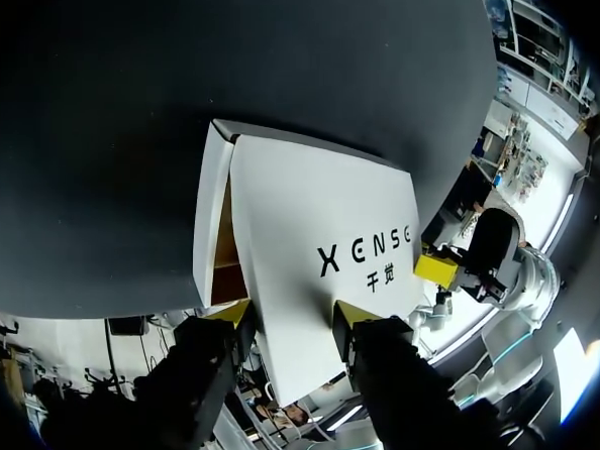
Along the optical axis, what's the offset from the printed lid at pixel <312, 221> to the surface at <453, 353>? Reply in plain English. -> The surface at <453, 353> sits deeper in the scene than the printed lid at pixel <312, 221>, by 3.14 meters.
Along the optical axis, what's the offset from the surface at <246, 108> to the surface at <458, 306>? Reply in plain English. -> The surface at <458, 306> sits deeper in the scene than the surface at <246, 108>, by 3.39 meters.
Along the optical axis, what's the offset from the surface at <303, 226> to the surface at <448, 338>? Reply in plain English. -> The surface at <448, 338> sits deeper in the scene than the surface at <303, 226>, by 3.46 meters.
